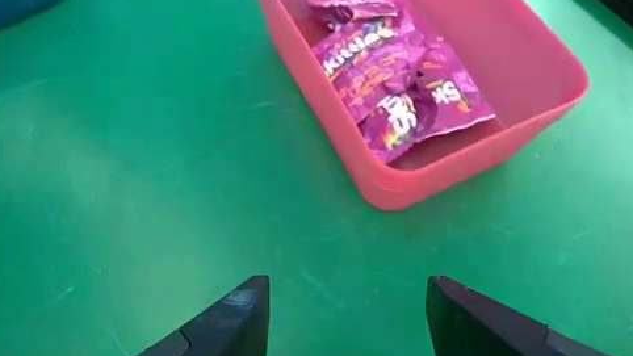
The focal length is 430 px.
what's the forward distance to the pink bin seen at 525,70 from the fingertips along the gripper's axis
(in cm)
16.8 cm
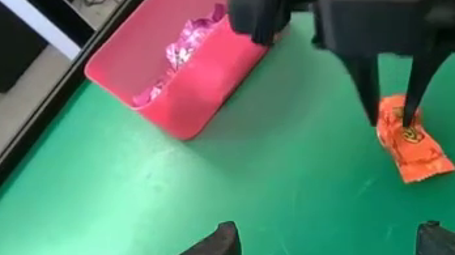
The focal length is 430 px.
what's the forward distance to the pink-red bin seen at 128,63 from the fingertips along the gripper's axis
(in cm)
35.3 cm
